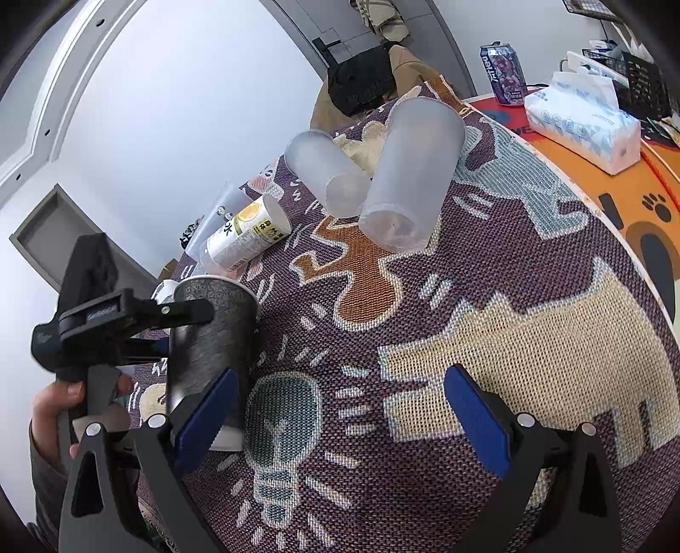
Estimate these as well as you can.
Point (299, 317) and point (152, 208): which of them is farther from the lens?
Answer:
Point (152, 208)
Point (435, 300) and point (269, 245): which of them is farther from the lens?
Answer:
Point (269, 245)
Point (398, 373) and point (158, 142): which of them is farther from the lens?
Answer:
Point (158, 142)
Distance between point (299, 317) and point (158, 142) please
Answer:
83.9 inches
